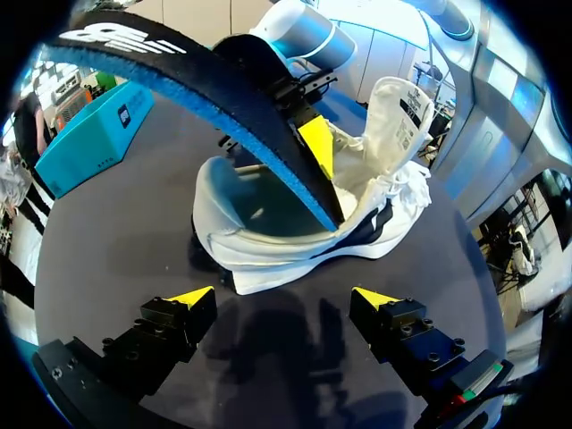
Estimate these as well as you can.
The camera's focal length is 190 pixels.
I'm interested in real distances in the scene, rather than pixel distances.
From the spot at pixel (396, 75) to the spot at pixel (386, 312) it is 300.0 cm.
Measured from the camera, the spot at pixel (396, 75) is 169.0 cm away.
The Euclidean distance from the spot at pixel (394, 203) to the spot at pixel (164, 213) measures 28.2 cm.
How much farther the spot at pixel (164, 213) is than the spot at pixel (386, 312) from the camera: 15.8 cm.
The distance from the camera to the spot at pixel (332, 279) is 18.8 cm.
